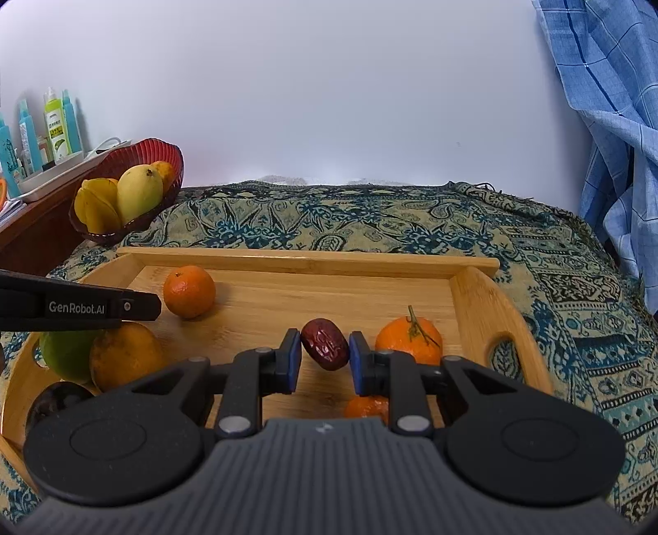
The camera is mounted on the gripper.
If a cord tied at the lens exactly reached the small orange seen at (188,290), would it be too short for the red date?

no

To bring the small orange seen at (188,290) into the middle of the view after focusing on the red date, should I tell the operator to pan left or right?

left

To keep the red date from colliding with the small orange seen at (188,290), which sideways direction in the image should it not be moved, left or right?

left

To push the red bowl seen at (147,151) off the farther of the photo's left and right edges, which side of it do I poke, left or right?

left

